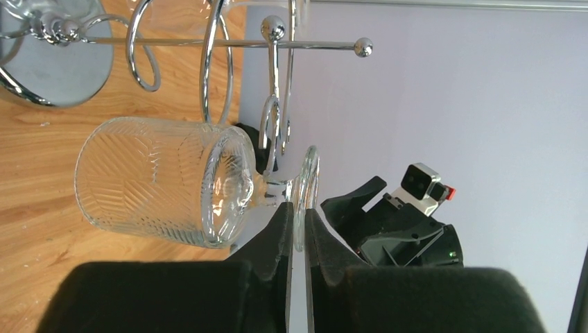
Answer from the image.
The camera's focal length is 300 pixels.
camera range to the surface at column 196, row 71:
57 cm.
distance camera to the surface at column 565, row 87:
72 cm.
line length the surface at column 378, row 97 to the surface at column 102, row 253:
70 cm.
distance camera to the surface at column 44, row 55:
27 cm.
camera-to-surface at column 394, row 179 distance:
82 cm.
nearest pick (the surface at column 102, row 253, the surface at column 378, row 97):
The surface at column 102, row 253.
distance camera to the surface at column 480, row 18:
74 cm.
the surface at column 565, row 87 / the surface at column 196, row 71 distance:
85 cm.
